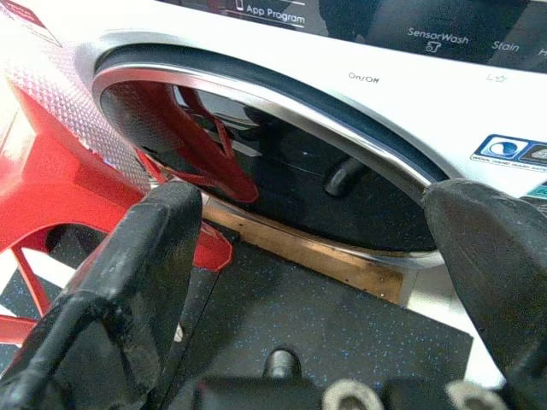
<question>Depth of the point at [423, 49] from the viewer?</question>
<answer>16.0 cm</answer>
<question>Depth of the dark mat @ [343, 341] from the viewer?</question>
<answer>64.1 cm</answer>
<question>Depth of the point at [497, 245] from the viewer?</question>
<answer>7.1 cm</answer>
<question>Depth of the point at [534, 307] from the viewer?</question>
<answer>6.2 cm</answer>
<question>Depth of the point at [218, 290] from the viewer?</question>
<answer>70.3 cm</answer>
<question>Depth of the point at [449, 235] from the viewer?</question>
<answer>9.1 cm</answer>
